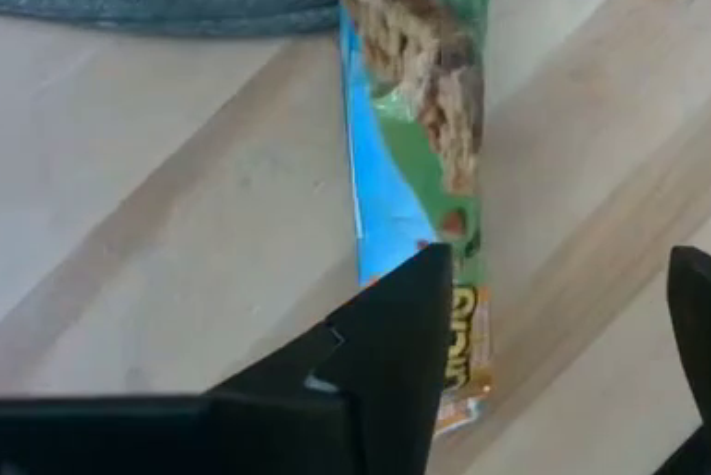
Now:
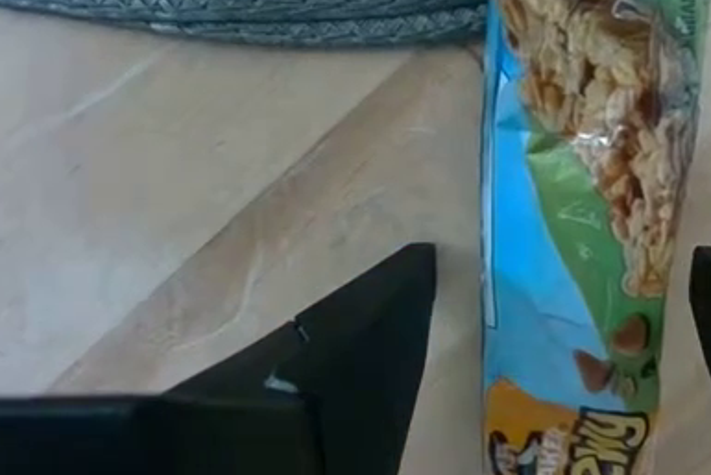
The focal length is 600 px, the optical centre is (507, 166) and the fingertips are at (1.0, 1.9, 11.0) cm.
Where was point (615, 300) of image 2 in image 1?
[439, 198]
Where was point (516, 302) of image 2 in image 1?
[375, 212]
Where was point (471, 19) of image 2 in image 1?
[329, 14]
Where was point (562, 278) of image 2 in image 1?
[402, 187]
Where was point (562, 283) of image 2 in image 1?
[402, 191]
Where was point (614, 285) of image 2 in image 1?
[436, 188]
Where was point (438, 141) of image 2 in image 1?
[312, 103]
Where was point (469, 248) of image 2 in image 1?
[342, 179]
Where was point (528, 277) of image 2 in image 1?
[381, 193]
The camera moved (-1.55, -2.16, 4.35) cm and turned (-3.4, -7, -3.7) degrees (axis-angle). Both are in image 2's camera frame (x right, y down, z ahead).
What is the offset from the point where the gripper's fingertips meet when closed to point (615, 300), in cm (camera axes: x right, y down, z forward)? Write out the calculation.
Same point in image 1: (439, 198)
Lens distortion: small
With the camera's turn undone = (439, 198) rotated by (3.4, 7, 3.7) degrees = (512, 160)
Parallax in y = 160 − 300 = -140 px
Pixels from centre = 160 − 166 = -6 px
Depth = (focal length × move down − pixels from centre × move ahead) ÷ parallax = (600 × (-2.16) − (-6) × 4.35) ÷ (-140) = (-1296 − (-26.1)) ÷ (-140) = -1269.9 ÷ (-140) = 9.1 cm
Right of the camera = (x − centre x) × depth ÷ focal length = (615 − 507) × 9.1 ÷ 600 = 1.6 cm
Down from the camera = (y − centre y) × depth ÷ focal length = (300 − 166) × 9.1 ÷ 600 = 2.0 cm
Offset = (right, down, depth) − fingertips = (1.6, 2.0, 9.1) − (1.0, 1.9, 11.0) = (0.6, 0.1, -1.9) cm
Would closing now pinch that exact spot? yes
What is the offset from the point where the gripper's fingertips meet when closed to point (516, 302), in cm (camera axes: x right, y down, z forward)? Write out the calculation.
Same point in image 1: (375, 212)
Lens distortion: small
With the camera's turn undone = (375, 212) rotated by (3.4, 7, 3.7) degrees = (449, 170)
Parallax in y = 170 − 302 = -132 px
Pixels from centre = 170 − 166 = 4 px
Depth = (focal length × move down − pixels from centre × move ahead) ÷ parallax = (600 × (-2.16) − 4 × 4.35) ÷ (-132) = (-1296 − 17.4) ÷ (-132) = -1313.4 ÷ (-132) = 10.0 cm
Right of the camera = (x − centre x) × depth ÷ focal length = (516 − 507) × 10.0 ÷ 600 = 0.1 cm
Down from the camera = (y − centre y) × depth ÷ focal length = (302 − 166) × 10.0 ÷ 600 = 2.3 cm
Offset = (right, down, depth) − fingertips = (0.1, 2.3, 10.0) − (1.0, 1.9, 11.0) = (-0.9, 0.4, -1.0) cm
Would closing now pinch that exact spot? yes
